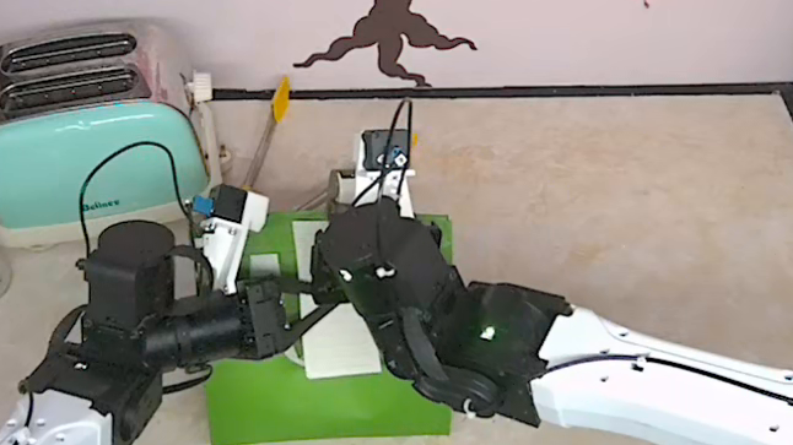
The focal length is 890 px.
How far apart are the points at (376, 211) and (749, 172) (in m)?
0.75
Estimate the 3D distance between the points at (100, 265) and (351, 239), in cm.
19.2
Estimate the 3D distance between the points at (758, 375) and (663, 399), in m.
0.05
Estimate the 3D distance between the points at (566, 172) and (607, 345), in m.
0.64
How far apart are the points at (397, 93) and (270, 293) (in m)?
0.59
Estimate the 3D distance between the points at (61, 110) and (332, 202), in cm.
36.8
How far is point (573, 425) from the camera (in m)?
0.56
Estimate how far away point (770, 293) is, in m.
1.03
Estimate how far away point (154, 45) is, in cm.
105.0
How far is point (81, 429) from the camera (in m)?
0.58
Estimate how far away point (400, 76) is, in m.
1.26
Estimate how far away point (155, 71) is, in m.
1.03
